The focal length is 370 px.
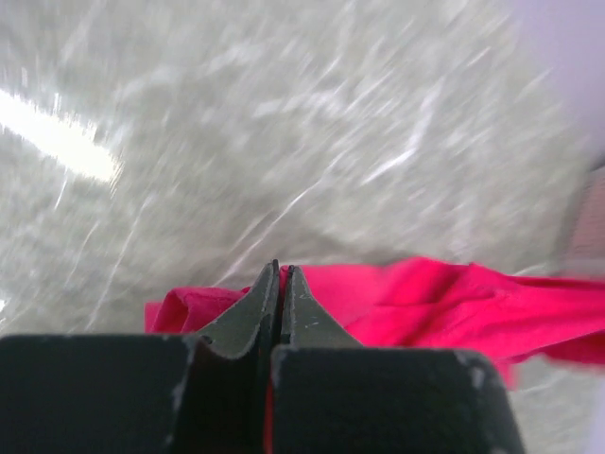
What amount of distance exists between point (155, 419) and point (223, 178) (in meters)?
0.26

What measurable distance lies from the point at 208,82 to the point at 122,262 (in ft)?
0.47

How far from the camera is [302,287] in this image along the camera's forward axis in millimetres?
117

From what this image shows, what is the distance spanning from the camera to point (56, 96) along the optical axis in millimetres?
225

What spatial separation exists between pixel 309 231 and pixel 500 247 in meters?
0.30

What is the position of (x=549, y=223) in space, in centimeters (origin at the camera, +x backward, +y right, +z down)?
(-55.0, 37.3, -0.9)

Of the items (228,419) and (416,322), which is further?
(416,322)

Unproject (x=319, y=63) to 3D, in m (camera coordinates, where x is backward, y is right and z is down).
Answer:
(-0.325, 0.016, -0.146)

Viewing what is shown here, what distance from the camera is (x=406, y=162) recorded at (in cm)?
38.6

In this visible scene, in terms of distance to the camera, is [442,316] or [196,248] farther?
[442,316]

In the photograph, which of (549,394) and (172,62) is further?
(549,394)

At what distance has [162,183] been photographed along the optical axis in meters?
0.26

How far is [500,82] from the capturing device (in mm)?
470

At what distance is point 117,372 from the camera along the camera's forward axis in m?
0.03

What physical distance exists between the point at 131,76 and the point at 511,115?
46.2 cm

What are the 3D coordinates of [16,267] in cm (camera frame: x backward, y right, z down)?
(-21.8, -17.0, 2.3)

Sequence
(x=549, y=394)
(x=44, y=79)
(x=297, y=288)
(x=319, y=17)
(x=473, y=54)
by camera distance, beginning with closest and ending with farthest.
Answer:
(x=297, y=288) < (x=44, y=79) < (x=319, y=17) < (x=473, y=54) < (x=549, y=394)

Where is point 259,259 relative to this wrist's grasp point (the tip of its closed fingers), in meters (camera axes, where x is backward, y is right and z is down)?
(-0.153, -0.028, 0.007)

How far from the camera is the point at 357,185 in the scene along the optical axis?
0.35 meters

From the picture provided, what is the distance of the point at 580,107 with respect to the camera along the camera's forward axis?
54.2 cm

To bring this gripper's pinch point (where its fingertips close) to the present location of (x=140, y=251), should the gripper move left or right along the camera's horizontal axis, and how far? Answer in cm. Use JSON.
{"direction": "left", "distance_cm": 10.5}

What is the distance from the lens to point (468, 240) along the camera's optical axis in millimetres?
447

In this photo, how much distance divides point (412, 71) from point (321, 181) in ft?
0.55

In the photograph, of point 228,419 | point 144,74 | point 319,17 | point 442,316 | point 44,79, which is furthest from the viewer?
point 442,316

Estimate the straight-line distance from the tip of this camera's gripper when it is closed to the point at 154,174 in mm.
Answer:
155

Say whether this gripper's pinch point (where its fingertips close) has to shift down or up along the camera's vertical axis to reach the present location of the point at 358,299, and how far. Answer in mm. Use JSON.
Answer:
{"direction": "down", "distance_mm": 48}

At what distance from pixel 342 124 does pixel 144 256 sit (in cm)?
20.5
